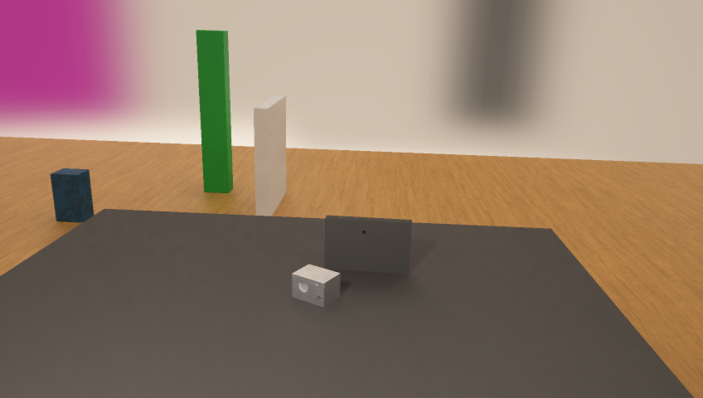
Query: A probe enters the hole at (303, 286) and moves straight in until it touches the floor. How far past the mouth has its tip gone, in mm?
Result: 7 millimetres
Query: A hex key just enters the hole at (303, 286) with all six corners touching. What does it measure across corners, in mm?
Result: 21 millimetres
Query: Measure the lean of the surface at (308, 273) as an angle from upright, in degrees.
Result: 89 deg
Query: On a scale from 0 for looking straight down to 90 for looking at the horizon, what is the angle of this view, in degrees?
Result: 73 deg
